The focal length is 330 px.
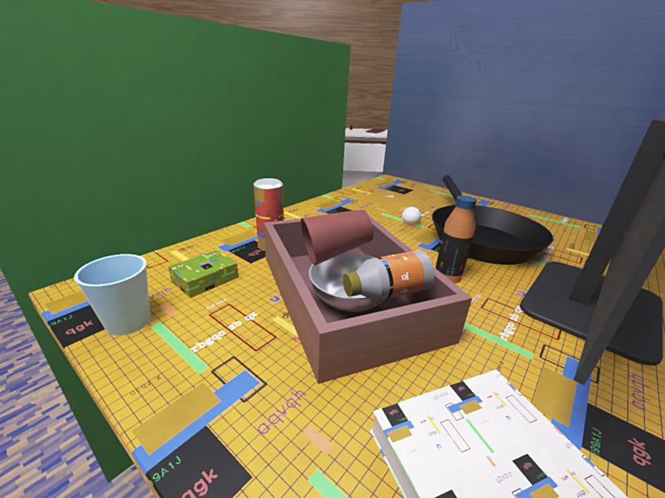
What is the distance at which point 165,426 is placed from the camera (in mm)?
319

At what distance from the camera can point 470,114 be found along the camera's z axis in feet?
3.145

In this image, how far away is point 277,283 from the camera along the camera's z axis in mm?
534

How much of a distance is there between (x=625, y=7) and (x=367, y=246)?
2.499 feet

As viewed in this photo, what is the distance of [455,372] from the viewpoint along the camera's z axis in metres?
0.394

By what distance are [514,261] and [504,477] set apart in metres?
0.453

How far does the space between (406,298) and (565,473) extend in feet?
0.927

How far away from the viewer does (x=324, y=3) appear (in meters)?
2.383

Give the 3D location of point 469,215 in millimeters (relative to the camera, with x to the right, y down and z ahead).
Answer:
(217, -53, 518)

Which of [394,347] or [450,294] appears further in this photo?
[450,294]

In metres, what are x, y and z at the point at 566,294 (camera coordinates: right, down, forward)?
(0.385, 0.075, 0.537)

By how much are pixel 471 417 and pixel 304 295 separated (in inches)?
8.34

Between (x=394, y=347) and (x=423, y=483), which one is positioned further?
(x=394, y=347)

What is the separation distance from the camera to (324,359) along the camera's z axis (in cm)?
35.5

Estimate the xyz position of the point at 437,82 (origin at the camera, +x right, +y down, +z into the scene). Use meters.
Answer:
(0.318, -0.505, 0.988)

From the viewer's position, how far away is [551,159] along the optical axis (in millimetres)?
871

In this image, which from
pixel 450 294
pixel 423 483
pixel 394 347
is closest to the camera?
pixel 423 483

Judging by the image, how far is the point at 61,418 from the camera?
113.4 cm

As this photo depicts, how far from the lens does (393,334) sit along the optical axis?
380 millimetres

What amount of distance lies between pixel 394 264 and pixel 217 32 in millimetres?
747

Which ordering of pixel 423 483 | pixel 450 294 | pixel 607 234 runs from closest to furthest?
pixel 423 483 → pixel 450 294 → pixel 607 234

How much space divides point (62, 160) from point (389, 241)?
0.651 meters
